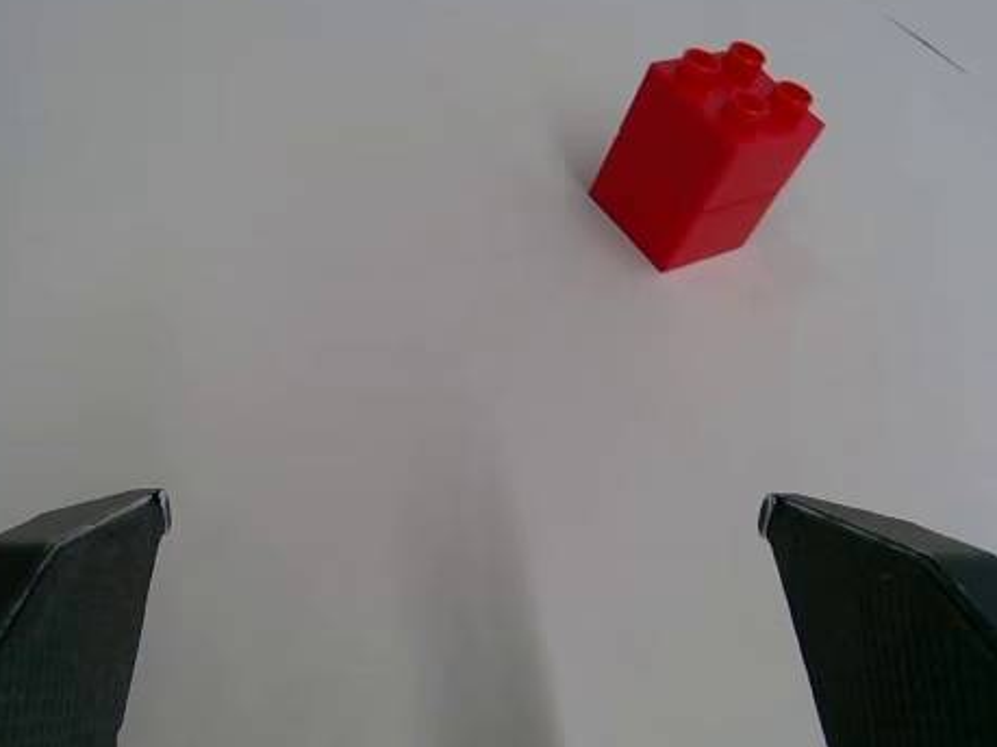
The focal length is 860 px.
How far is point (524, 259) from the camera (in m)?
0.202
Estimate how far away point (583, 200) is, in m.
0.220
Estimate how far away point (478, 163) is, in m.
0.219
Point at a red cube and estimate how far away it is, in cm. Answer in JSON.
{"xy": [717, 131], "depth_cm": 18.6}
